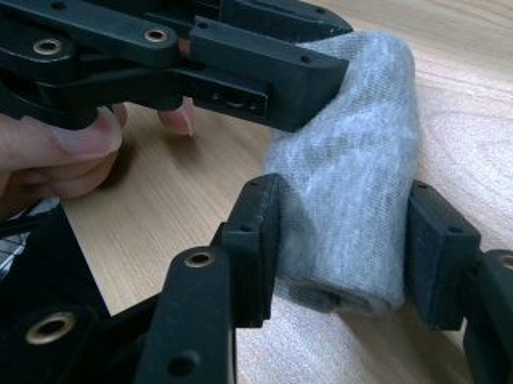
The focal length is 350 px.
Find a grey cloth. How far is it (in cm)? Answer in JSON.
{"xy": [345, 162], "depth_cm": 8.3}
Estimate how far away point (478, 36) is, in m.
0.127
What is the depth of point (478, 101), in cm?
11.7
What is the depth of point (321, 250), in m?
0.076
